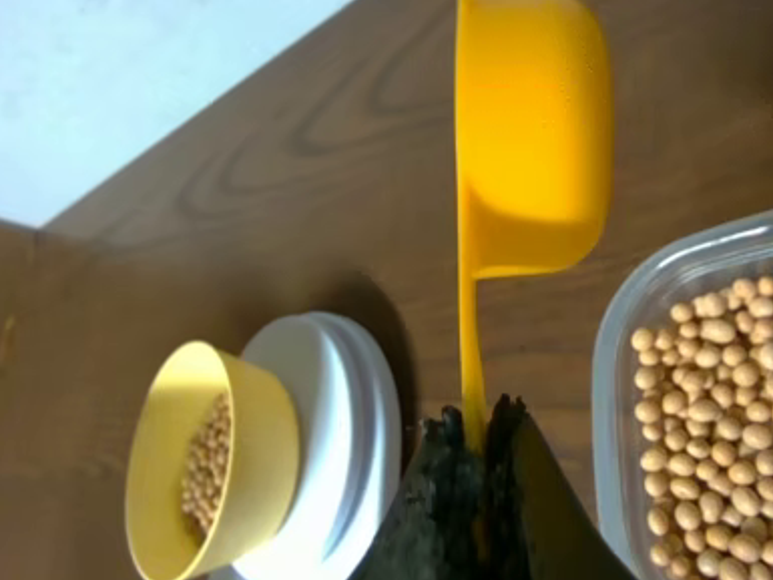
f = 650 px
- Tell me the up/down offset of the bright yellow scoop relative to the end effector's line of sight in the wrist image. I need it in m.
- 0.048 m up.
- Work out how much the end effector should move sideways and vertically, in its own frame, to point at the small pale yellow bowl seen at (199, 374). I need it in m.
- 0.147 m to the left and 0.147 m down.
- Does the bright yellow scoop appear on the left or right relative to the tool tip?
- Right.
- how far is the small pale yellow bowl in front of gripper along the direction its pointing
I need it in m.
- 0.222 m.
